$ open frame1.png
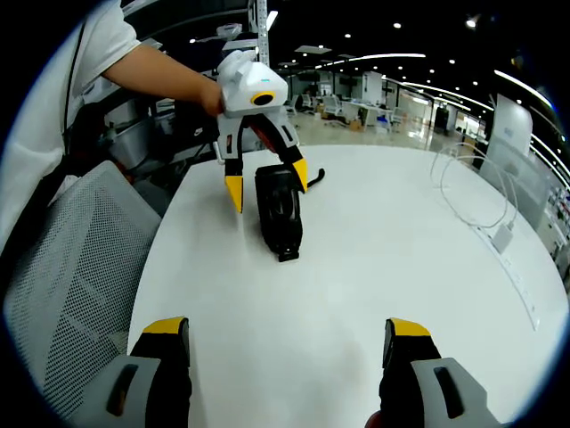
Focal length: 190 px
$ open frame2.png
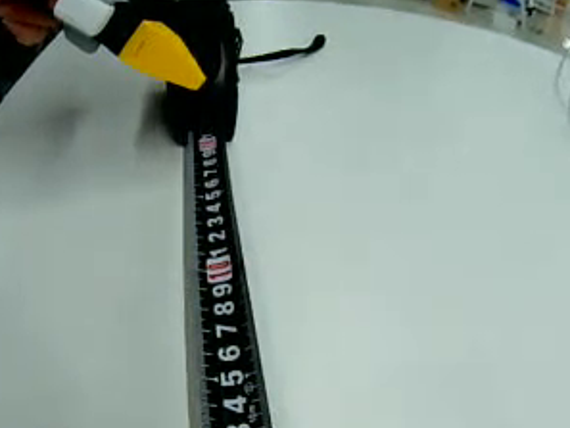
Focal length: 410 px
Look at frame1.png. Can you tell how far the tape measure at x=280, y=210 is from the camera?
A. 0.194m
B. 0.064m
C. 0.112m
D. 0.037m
A. 0.194m
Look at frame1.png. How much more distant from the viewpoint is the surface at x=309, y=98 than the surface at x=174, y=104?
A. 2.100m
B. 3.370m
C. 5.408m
B. 3.370m
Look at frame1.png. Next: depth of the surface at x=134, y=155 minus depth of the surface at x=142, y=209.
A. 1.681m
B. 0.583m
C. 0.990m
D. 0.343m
B. 0.583m
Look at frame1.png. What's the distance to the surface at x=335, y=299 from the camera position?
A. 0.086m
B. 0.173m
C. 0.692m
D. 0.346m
B. 0.173m
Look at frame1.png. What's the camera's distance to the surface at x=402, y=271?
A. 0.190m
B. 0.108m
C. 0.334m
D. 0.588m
A. 0.190m
